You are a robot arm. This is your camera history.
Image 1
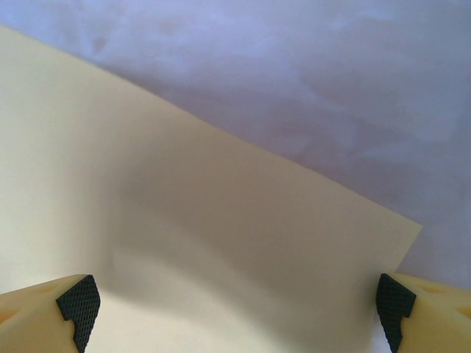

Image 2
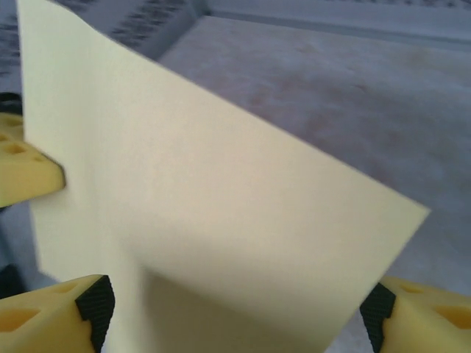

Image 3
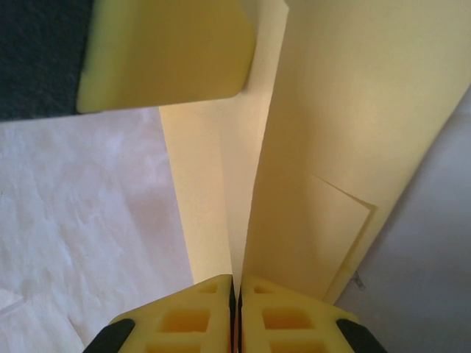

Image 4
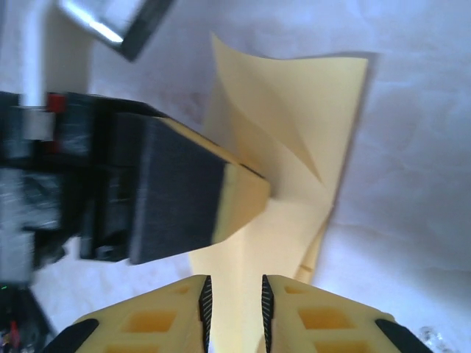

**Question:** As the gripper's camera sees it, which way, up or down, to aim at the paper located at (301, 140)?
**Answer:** Aiming the end effector at the paper located at (301, 140) requires, in the camera image, a move up.

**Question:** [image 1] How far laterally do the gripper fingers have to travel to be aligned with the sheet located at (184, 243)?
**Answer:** The left/right displacement of the sheet located at (184, 243) relative to the tool tip is 1.8 centimeters left.

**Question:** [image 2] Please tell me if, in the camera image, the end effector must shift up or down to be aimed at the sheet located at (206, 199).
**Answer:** Judging by the wrist camera, the tool tip reaches alignment with the sheet located at (206, 199) by moving up.

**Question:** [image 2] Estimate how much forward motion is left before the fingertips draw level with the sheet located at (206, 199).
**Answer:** Along where the gripper points, the separation between its tips and the sheet located at (206, 199) is 2.0 centimeters.

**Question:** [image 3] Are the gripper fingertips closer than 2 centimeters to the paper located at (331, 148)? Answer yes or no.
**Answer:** No

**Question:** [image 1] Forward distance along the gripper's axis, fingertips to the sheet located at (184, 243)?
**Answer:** For the fingertips to be even with the sheet located at (184, 243), the arm must advance 1.2 centimeters.

